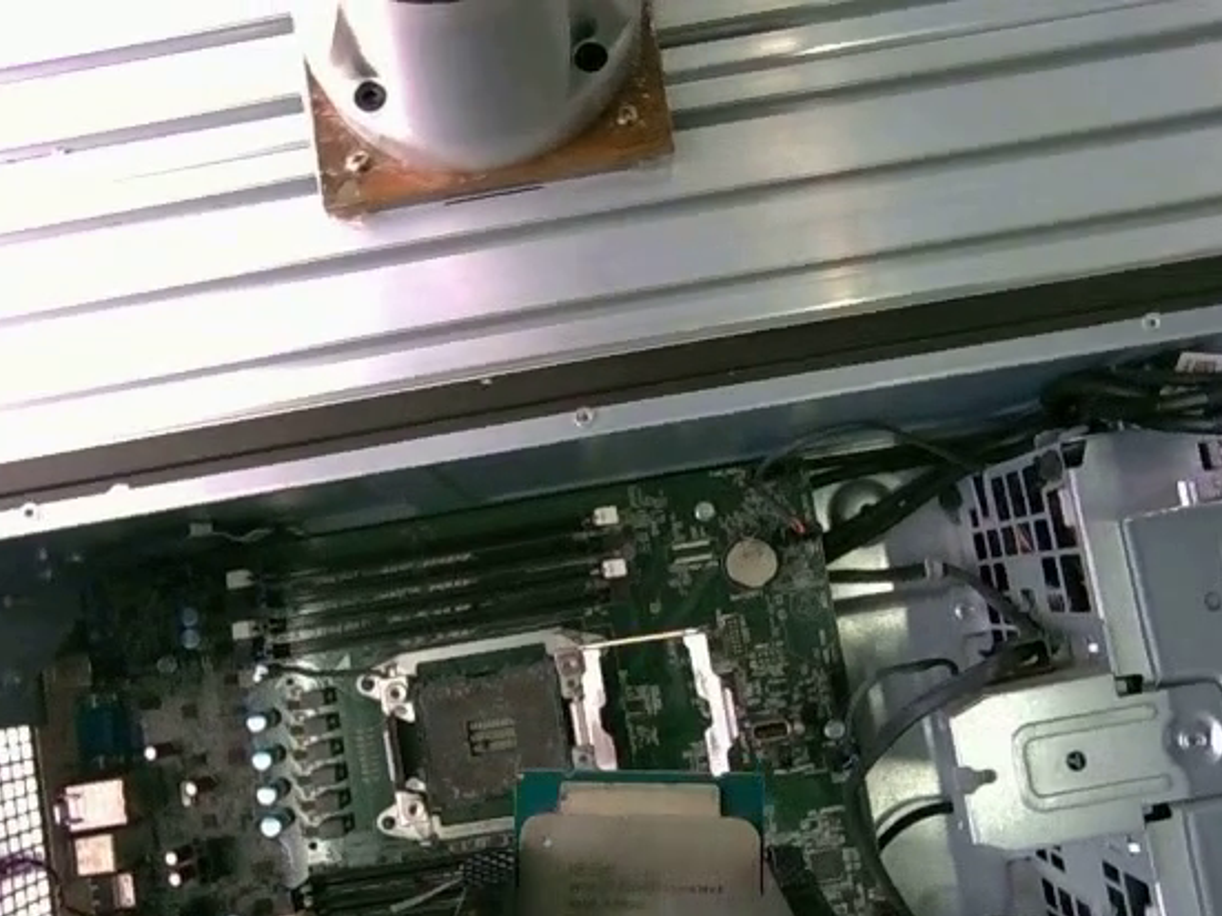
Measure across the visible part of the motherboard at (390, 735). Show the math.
Physical span ≈ 30.5 cm
Opposite edges: (73, 765), (842, 693)
Span in pixels = sqrt((842 - 73)^2 + (765 - 693)^2) = 772 px
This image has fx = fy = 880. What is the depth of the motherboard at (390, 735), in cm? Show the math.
Depth = focal length * physical span / span in pixels = 880 * 30.5 / 772 = 34.8 cm
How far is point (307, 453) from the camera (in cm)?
21.2
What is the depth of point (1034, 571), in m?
0.312
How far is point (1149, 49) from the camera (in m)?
0.391
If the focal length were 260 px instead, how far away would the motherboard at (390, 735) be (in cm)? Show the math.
Depth = focal length * physical span / span in pixels = 260 * 30.5 / 772 = 10.3 cm
